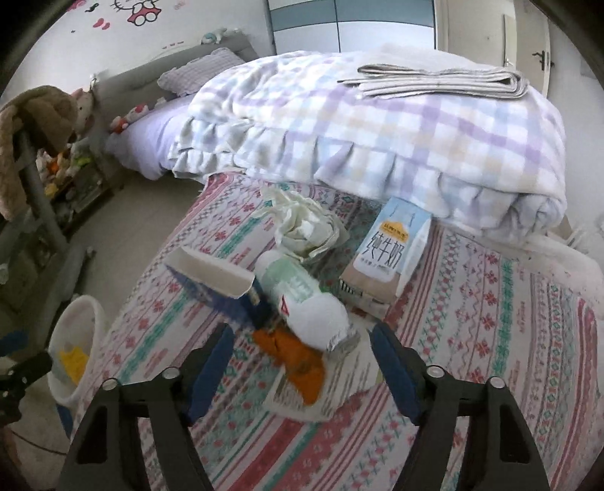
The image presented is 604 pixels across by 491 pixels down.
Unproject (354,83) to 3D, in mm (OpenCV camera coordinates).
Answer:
(56, -204, 198)

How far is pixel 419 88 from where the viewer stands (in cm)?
16.0

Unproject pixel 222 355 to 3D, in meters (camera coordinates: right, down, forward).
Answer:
(-0.036, 0.039, 0.092)

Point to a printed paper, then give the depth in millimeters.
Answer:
[340, 382], 147 millimeters

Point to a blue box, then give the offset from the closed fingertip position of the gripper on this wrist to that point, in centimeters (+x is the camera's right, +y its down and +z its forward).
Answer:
[223,283], offset (-5.8, -2.4, 2.9)

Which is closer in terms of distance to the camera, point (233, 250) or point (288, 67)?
point (233, 250)

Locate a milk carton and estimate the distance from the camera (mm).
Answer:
[389,249], 188 mm

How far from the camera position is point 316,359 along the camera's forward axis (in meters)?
0.150

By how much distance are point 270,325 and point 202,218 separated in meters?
0.196

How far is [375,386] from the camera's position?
0.511 feet

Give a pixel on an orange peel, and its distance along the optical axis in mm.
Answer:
(298, 363), 149 mm

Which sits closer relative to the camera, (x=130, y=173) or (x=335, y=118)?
(x=335, y=118)

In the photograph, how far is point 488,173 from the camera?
0.496 ft

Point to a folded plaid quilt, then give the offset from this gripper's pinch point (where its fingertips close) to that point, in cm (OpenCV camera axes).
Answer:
(378, 132), offset (7.4, -17.1, 7.0)

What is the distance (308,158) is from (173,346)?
9.62 inches

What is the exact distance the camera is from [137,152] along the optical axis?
0.763m

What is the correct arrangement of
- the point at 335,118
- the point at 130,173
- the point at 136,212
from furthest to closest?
the point at 130,173, the point at 136,212, the point at 335,118

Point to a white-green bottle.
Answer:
(302,298)

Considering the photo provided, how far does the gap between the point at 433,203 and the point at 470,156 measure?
6.5 centimetres

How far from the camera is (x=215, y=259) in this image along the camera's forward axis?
0.569 feet

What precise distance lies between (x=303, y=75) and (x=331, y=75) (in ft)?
0.261

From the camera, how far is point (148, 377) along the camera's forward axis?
0.553ft

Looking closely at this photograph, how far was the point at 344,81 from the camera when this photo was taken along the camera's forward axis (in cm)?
20.0
